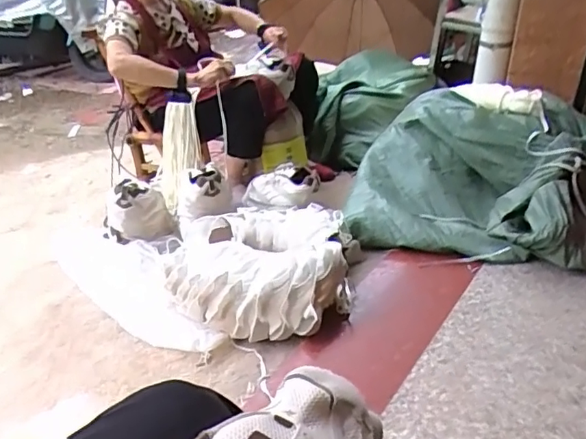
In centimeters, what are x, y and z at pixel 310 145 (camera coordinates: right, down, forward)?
(5.8, -24.8, 183.8)

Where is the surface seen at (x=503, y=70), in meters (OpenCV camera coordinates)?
(0.643, -0.458, 1.711)

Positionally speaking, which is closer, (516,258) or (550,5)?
(516,258)

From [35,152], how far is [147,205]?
59.01 inches

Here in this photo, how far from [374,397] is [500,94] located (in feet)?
2.932

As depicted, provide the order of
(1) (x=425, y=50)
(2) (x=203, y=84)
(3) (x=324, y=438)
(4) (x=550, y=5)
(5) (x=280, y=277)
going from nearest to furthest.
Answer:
(3) (x=324, y=438) < (5) (x=280, y=277) < (2) (x=203, y=84) < (4) (x=550, y=5) < (1) (x=425, y=50)

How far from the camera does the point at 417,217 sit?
1402mm

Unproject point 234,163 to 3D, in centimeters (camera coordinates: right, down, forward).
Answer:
(-17.8, -16.9, 165.8)

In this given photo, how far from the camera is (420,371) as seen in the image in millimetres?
1057

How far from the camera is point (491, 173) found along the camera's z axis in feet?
4.634

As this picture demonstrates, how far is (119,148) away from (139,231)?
0.669 metres

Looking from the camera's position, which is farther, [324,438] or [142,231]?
[142,231]

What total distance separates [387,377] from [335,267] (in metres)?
0.250

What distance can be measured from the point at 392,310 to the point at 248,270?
0.333 meters

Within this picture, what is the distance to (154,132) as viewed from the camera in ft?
5.903

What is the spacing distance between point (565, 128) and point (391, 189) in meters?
0.456

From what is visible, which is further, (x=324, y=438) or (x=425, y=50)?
(x=425, y=50)

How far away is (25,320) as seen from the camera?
142.5 cm

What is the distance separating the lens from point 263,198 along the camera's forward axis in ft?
5.088

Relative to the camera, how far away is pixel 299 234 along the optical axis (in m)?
1.342

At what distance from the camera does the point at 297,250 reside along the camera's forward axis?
1208mm

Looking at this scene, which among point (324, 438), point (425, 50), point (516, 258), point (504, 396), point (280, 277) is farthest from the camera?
point (425, 50)

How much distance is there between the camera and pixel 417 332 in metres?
1.187
